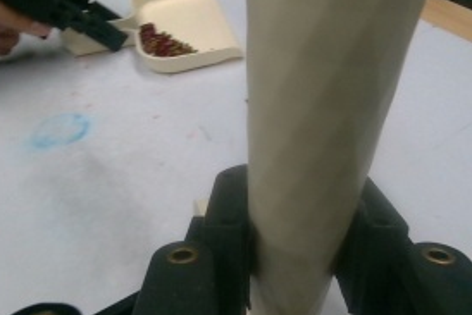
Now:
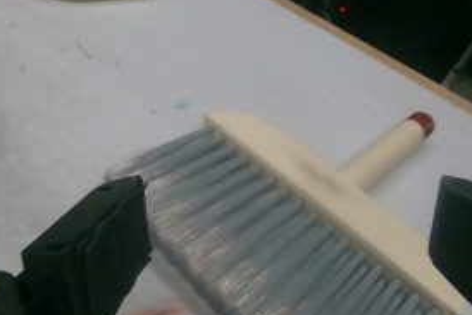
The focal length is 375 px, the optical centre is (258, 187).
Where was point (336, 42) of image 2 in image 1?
[469, 50]
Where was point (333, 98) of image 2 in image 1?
[450, 143]
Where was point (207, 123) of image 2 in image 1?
hidden
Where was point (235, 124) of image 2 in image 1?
hidden
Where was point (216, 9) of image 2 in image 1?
hidden
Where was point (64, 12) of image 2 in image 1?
[192, 90]
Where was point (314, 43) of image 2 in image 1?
[438, 61]
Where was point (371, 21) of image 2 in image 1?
out of view
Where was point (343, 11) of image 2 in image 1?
out of view
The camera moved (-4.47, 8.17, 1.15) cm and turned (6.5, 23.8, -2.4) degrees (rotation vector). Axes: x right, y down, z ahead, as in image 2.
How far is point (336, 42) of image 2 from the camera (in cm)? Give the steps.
Match in image 1: (469, 50)
Lens distortion: small
Corrected for the turn = (469, 50) rotated by (-6.5, -23.8, 2.4) degrees = (295, 115)
Parallax in y = 115 − 42 = 73 px
Pixels from centre = 115 − 187 = -72 px
Depth = (focal length × move down − pixels from centre × move ahead) / parallax = (375 × 8.17 − (-72) × 1.15) / 73 = (3063.75 − (-82.8)) / 73 = 3146.55 / 73 = 43.1 cm
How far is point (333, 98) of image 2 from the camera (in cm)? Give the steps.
Match in image 1: (450, 143)
Lens distortion: small
Corrected for the turn = (450, 143) rotated by (-6.5, -23.8, 2.4) degrees = (280, 193)
Parallax in y = 193 − 98 = 95 px
Pixels from centre = 193 − 187 = 6 px
Depth = (focal length × move down − pixels from centre × move ahead) / parallax = (375 × 8.17 − 6 × 1.15) / 95 = (3063.75 − 6.9) / 95 = 3056.85 / 95 = 32.2 cm
